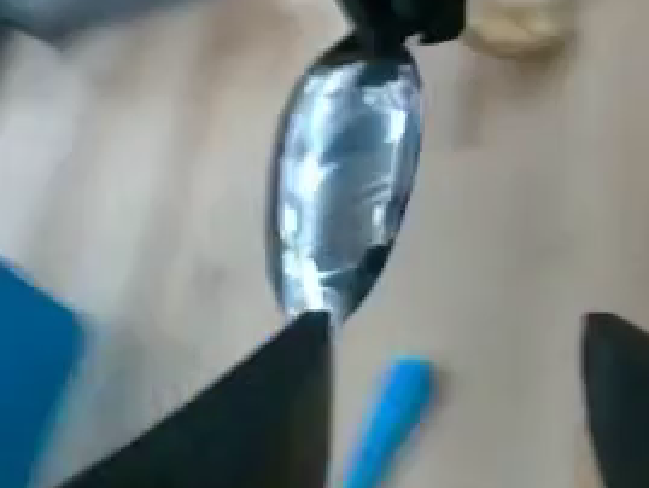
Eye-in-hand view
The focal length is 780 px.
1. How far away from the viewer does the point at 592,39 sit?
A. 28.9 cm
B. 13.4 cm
A. 28.9 cm
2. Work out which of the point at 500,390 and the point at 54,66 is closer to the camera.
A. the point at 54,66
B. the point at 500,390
B. the point at 500,390
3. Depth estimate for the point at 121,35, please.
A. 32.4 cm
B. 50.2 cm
B. 50.2 cm
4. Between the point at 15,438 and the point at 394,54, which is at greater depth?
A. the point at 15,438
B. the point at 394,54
A. the point at 15,438
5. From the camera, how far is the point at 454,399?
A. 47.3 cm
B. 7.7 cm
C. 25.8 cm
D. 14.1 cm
C. 25.8 cm
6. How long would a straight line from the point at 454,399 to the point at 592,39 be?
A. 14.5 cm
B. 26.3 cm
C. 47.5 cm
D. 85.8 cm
A. 14.5 cm
